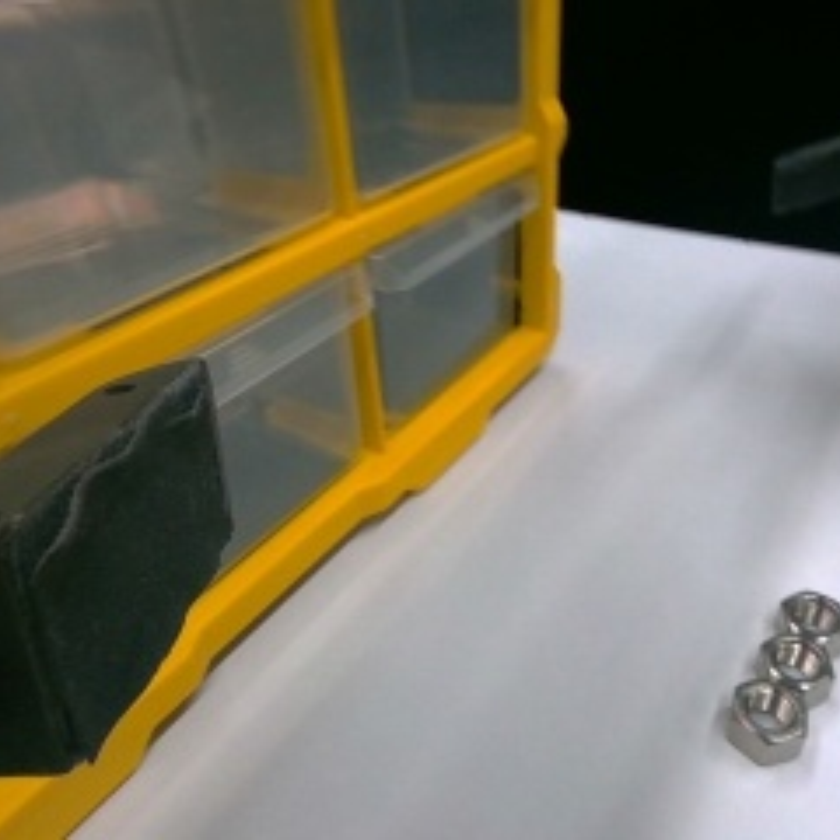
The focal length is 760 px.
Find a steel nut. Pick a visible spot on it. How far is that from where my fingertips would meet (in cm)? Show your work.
Where the fingertips would meet: pixel (582, 433), depth ≈ 11.2 cm
Steel nut: pixel (768, 712), depth ≈ 23.1 cm
Forward = object depth − fingertip depth = 23.1 − 11.2 = 11.9 cm
Right of the fingertips ≈ 6.7 cm
Down from the fingertips ≈ 8.7 cm
Total distance = √(forward² + right² + down²) = √(11.9² + 6.7² + 8.7²) = 16.2 cm
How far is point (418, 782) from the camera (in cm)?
21.7
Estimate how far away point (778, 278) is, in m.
0.504
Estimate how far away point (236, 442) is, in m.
0.236
